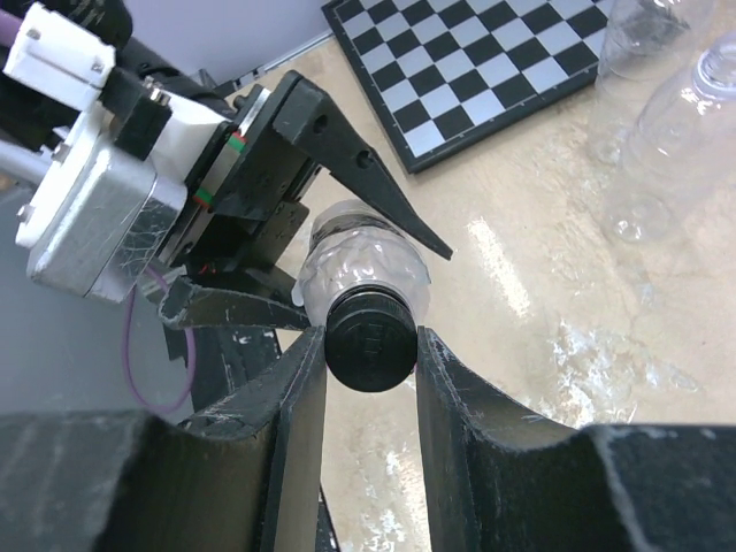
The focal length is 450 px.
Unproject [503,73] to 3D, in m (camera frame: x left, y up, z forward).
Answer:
(-0.138, 0.230, 0.493)

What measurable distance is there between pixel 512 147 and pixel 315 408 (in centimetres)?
46.2

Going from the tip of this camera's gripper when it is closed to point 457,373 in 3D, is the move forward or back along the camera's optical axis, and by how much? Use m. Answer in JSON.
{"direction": "back", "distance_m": 0.046}

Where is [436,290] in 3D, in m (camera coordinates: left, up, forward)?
(-0.060, -0.007, 0.456)

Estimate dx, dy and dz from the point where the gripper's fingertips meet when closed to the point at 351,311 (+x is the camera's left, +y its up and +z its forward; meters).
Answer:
(0.007, 0.009, -0.008)

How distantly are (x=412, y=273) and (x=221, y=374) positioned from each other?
36.8cm

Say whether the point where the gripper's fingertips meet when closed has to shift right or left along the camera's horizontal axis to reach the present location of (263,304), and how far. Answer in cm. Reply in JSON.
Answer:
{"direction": "left", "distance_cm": 5.0}

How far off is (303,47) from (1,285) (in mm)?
545

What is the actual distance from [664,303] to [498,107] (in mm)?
254

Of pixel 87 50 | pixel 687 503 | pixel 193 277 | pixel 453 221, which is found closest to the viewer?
pixel 687 503

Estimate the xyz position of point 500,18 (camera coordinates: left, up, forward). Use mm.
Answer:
(-143, 306, 519)

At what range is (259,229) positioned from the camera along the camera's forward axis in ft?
0.72

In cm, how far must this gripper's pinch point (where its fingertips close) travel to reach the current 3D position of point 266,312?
7.8

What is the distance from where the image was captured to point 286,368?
0.355 feet

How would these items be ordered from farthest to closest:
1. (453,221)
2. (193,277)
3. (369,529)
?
1. (453,221)
2. (369,529)
3. (193,277)

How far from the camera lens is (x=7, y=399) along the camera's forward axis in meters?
0.56

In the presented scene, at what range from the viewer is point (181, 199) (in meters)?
0.12

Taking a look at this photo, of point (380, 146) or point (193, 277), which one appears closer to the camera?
point (193, 277)

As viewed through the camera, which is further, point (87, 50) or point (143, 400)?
point (143, 400)

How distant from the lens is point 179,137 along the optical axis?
15.1cm

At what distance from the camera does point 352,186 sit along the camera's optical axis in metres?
0.20

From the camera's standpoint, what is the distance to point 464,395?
8.8 centimetres

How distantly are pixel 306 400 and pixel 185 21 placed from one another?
2.184 ft

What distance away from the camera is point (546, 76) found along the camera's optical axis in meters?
0.48

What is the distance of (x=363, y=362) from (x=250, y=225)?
0.11m

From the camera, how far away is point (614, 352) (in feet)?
1.28

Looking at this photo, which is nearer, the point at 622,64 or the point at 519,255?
the point at 622,64
